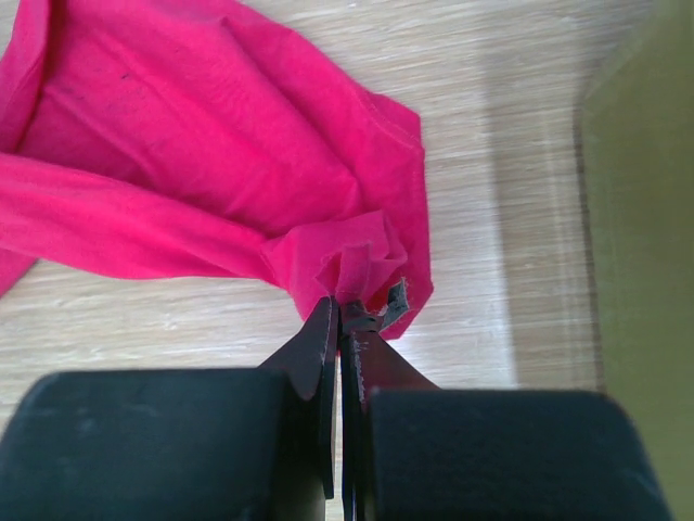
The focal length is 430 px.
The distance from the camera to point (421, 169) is 31.0cm.
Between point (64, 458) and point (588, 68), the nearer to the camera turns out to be point (64, 458).
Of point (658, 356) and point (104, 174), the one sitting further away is point (104, 174).
